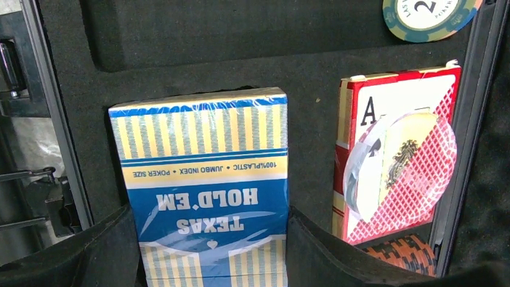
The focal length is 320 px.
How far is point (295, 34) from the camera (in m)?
0.154
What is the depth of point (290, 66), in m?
0.137
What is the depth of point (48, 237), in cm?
17.0
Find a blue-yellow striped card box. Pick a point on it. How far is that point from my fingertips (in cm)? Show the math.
Where the fingertips would meet: pixel (212, 212), depth ~ 14.9 cm
Blue-yellow striped card box: pixel (201, 145), depth ~ 11.7 cm
Ahead = object depth - fingertip depth = 11.7 - 14.9 = -3.2 cm
Right of the fingertips ~ -0.3 cm
Down from the fingertips ~ -2.9 cm
Distance = sqrt(ahead**2 + right**2 + down**2) = sqrt((-3.2)**2 + (-0.3)**2 + (-2.9)**2) = 4.3 cm
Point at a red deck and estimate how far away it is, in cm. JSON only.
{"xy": [394, 160], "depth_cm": 15.6}
